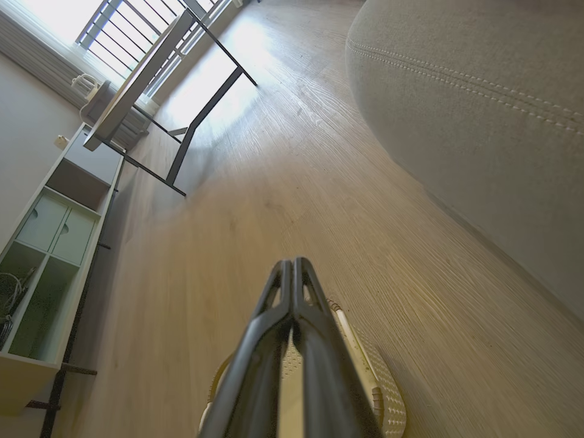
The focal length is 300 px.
What depth would a depth sensor at the camera report for the basket at pixel (381, 389) (mm)? Answer in a sentence.
The basket at pixel (381, 389) is at a depth of 351 mm.
Checking: how far is the point at (159, 261) from my camera right now (mm)? Answer in a sentence.
Looking through the camera, the point at (159, 261) is about 1331 mm away.
depth of the point at (250, 204)
Give it in mm. Answer in a sentence.
Relative to the camera, the point at (250, 204) sits at a depth of 1049 mm.
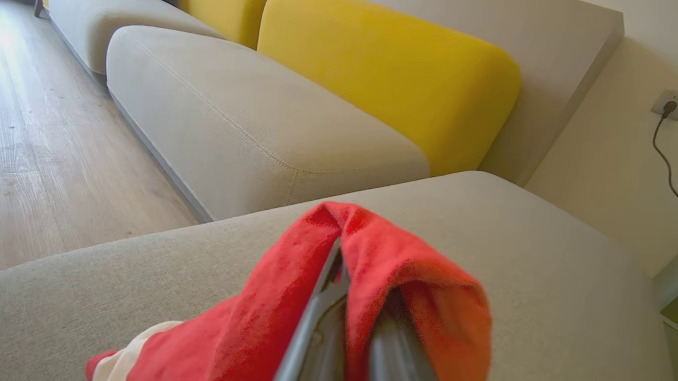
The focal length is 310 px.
What depth would a depth sensor at the camera report for the white socket at pixel (673, 103) (mm)? Answer in a sentence.
The white socket at pixel (673, 103) is at a depth of 875 mm.
Checking: how far is the point at (89, 0) from my camera right now (mm)? Answer in a sentence.
Looking through the camera, the point at (89, 0) is about 1246 mm away.
depth of the plump mustard-yellow fabric back cushion at pixel (386, 73)
Give it in mm. Answer in a sentence.
Relative to the camera, the plump mustard-yellow fabric back cushion at pixel (386, 73) sits at a depth of 940 mm.
